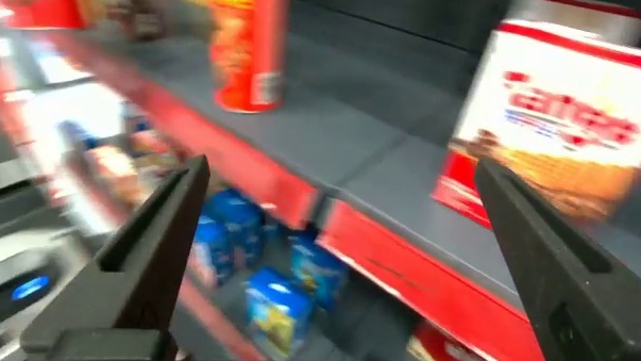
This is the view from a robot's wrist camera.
Q: Estimate how far from the lens the surface at column 386, row 23 is. I need it in centimetres.
A: about 51.2 cm
Q: Depth reading at the surface at column 571, row 147, in centimetres?
A: about 21.2 cm
Q: How far does the camera sit from the surface at column 415, row 9, in centimetres?
A: about 47.8 cm
Q: depth from camera for the surface at column 309, row 333
I need it in centimetres.
A: about 58.9 cm
